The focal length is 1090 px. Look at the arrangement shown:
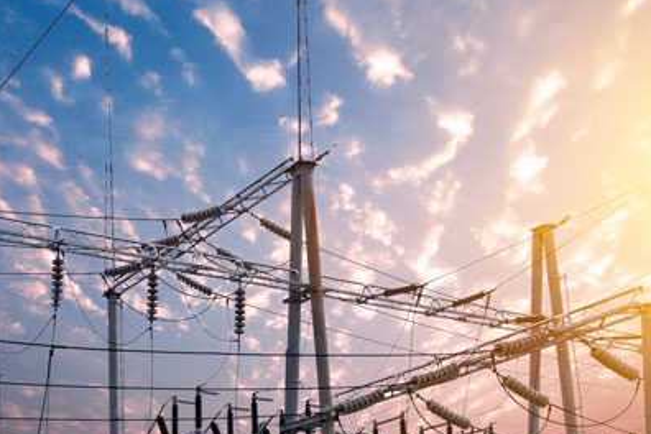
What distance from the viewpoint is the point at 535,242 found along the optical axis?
1112 inches

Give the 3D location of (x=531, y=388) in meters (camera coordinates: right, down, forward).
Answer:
(4.70, 3.92, 24.98)

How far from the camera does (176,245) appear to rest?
27.0 metres

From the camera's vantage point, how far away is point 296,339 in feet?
82.4

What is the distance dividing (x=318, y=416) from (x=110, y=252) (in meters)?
5.91

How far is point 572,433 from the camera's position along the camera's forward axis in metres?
26.9

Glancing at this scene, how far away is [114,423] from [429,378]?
12.7 m

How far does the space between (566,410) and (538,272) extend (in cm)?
363

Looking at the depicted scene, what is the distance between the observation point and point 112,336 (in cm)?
3164

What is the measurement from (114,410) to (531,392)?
43.2 ft

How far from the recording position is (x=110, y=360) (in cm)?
3175

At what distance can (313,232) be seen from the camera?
2598cm

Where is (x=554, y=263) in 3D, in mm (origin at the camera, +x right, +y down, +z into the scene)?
(5788, 1190, 27765)

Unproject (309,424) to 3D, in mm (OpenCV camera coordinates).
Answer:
(-352, 4668, 24449)

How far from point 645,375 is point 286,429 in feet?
28.5

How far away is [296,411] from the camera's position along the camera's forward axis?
81.2 feet

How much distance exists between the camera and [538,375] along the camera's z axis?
89.6 feet
